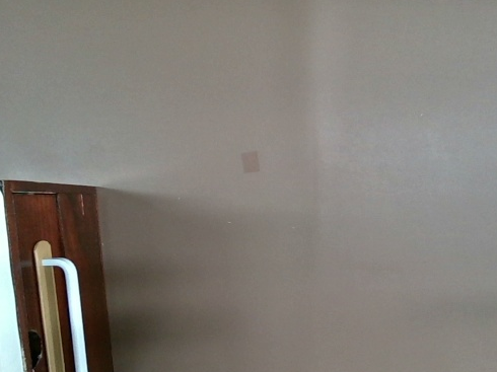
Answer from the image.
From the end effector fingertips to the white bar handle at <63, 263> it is 344 mm.
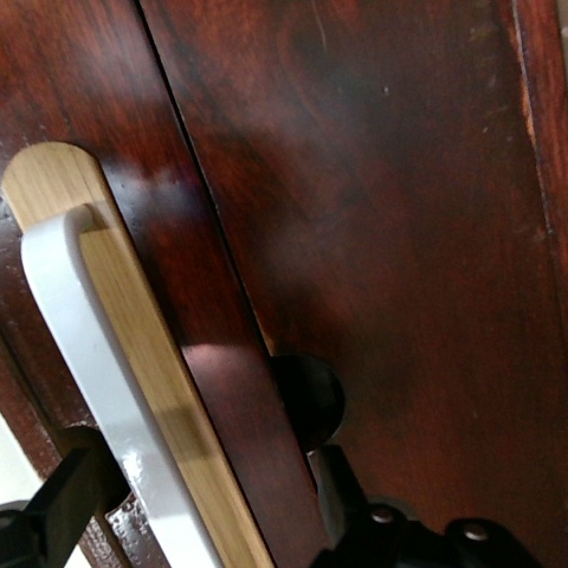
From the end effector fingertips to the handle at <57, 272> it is 82 mm.
